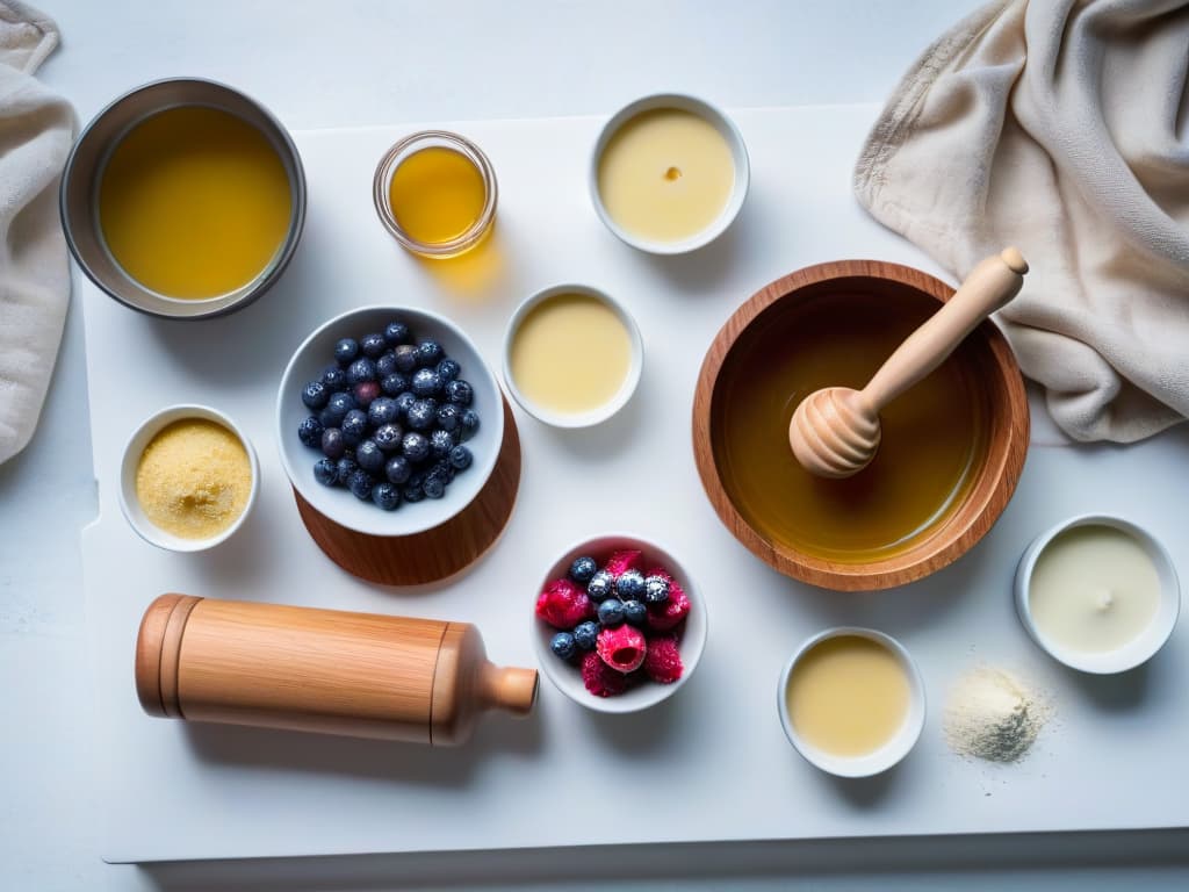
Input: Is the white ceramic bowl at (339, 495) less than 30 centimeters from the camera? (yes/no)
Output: no
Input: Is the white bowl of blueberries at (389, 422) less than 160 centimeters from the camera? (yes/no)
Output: yes
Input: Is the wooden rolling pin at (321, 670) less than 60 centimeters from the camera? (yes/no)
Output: no
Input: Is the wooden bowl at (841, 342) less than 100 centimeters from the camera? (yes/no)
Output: yes
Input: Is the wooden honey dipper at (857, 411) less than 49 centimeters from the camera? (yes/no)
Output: no
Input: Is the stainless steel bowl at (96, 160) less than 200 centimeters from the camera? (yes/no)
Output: yes
